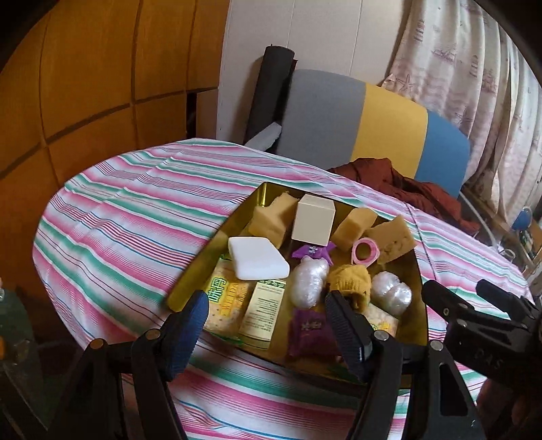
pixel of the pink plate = no pink plate in this image
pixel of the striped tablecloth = (129,217)
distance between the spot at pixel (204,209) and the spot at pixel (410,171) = 104.5 cm
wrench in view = N
